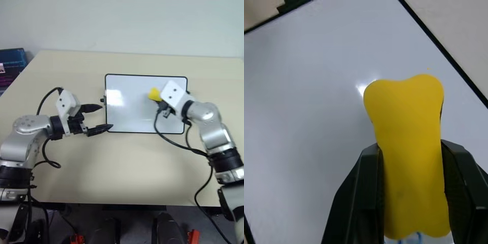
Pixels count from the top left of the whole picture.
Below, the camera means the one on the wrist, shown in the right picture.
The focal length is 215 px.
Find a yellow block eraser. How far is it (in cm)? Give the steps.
Pixel: (409, 162)
Edge pixels: (402, 80), (416, 232)
Size in pixels = sqrt((416 - 402)^2 + (232 - 80)^2) = 153 px
Actual size: about 6.5 cm
Depth = focal length * actual size / size in pixels = 215 * 6.5 / 153 = 9.1 cm
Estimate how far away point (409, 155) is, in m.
0.086
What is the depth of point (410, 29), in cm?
19.6
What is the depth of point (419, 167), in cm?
8.5
